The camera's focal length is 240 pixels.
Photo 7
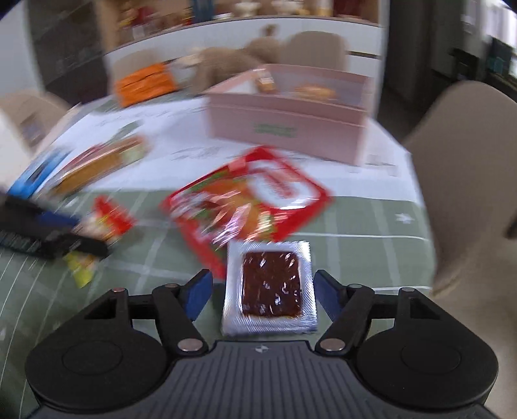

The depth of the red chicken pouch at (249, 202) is 19.1 centimeters.
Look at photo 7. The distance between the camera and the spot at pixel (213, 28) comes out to 98.1 centimeters.
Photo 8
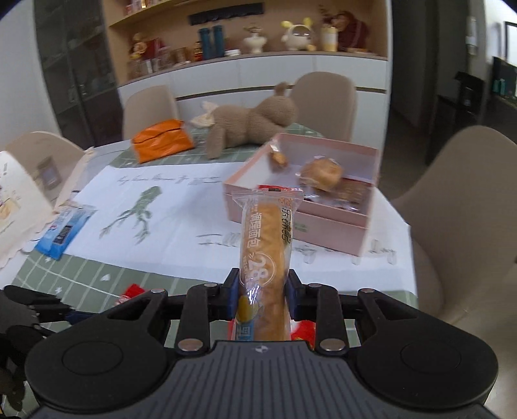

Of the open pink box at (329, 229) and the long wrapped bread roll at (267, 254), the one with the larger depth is the open pink box.
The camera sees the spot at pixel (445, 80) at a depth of 177.3 centimeters.
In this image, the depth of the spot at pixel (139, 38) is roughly 116.1 centimeters.
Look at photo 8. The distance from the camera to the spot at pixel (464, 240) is 45.3 centimeters.
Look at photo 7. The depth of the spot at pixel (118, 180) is 26.7 centimeters.
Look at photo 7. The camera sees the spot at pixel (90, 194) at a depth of 25.4 centimeters.
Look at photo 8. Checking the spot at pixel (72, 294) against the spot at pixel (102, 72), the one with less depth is the spot at pixel (72, 294).
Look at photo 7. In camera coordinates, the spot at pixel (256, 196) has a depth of 19.6 centimeters.
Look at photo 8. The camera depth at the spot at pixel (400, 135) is 238.1 centimeters.
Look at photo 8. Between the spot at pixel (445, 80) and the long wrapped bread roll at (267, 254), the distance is 307.7 centimeters.
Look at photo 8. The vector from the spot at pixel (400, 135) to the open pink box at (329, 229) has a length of 279.8 centimeters.
